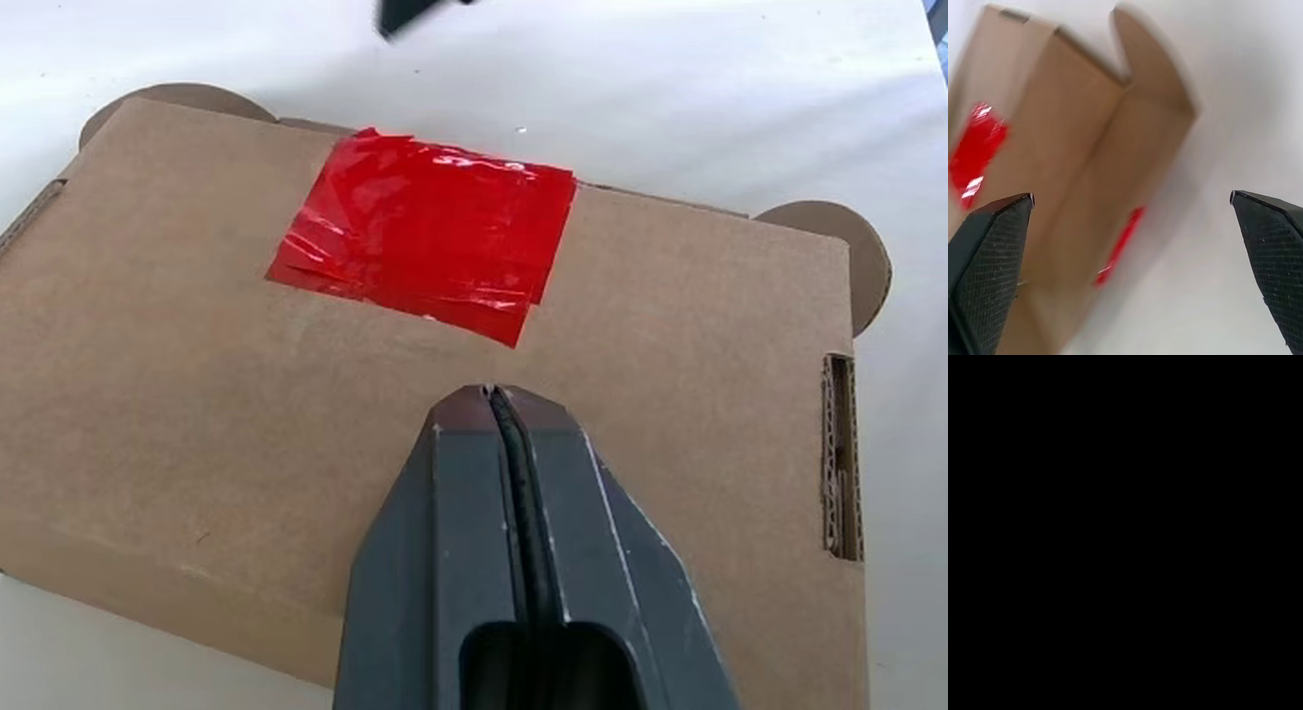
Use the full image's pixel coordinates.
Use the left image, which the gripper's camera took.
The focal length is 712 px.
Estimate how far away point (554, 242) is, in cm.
11.9
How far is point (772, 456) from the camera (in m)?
0.10
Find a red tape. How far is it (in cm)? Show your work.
Position in the image: (424, 236)
Edge pixels: (309, 194), (554, 262)
Size in pixels = sqrt((554 - 309)^2 + (262 - 194)^2) = 254 px
Actual size: about 4.4 cm
Distance from the camera = focal length * actual size / size in pixels = 712 * 4.4 / 254 = 12.3 cm
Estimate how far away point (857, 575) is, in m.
0.09
